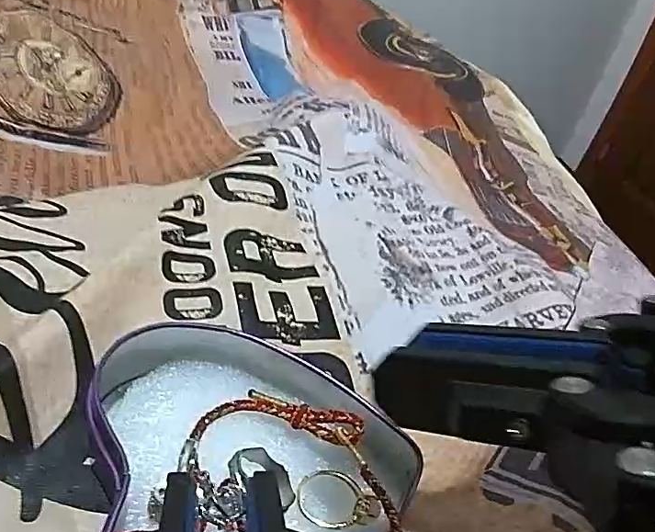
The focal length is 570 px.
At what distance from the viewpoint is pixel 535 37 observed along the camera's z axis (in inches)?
67.82

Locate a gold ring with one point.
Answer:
(331, 497)

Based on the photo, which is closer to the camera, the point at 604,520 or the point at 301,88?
the point at 604,520

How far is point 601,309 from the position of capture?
30.4cm

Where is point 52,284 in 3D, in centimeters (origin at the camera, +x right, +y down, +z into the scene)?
(-10.9, 0.5, 20.8)

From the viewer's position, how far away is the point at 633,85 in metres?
1.848

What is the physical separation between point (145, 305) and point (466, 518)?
0.457ft

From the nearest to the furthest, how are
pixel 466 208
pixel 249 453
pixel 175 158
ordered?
pixel 249 453, pixel 466 208, pixel 175 158

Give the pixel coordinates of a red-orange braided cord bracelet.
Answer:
[299,414]

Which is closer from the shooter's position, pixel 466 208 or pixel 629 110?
pixel 466 208

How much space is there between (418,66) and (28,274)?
518mm

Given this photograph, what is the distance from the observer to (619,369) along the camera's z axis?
11.1cm

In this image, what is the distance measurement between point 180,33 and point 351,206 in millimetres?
387

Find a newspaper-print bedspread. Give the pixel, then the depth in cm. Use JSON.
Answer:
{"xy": [3, 143], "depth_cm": 33.0}

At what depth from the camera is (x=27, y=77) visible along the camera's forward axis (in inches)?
14.50

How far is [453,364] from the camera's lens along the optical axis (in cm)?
11.7

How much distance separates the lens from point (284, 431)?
16.6 centimetres

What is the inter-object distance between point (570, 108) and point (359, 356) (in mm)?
2161

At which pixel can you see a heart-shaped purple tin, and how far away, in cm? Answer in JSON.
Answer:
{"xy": [131, 345], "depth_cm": 15.9}

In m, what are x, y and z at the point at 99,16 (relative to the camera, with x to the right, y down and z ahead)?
(-0.220, -0.267, 0.510)

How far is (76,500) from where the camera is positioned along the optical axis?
14.6 centimetres
